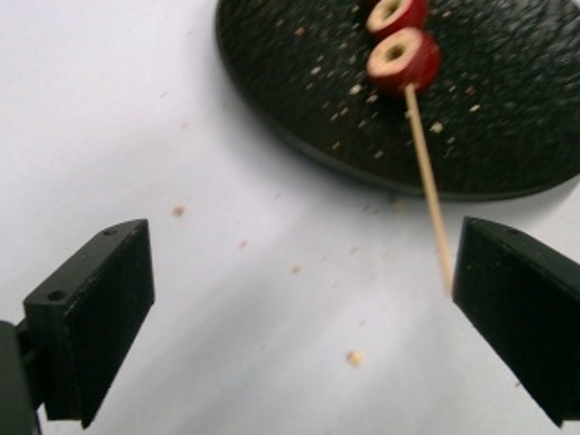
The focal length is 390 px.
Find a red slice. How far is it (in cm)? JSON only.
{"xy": [403, 60], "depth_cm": 18.1}
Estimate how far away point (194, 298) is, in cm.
15.3
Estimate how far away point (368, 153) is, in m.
0.17
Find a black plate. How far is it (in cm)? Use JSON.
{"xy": [521, 100], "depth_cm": 19.9}
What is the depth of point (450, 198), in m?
0.15
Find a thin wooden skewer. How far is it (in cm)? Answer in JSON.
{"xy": [423, 154], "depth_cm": 17.1}
